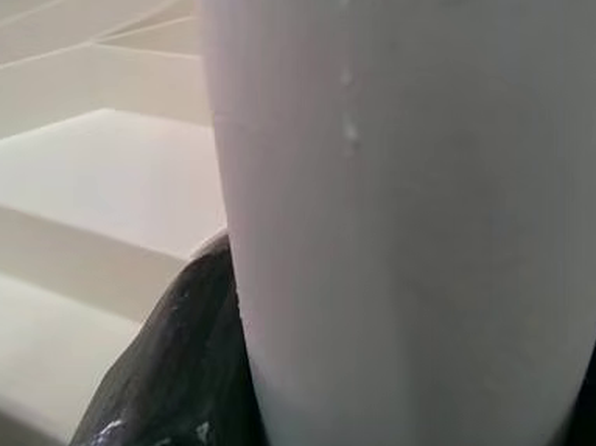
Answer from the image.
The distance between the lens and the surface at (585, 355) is 0.061 metres.
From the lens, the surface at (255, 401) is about 0.067 metres away.
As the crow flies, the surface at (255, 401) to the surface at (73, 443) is 0.018 metres.
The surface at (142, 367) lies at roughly 0.064 metres from the camera.
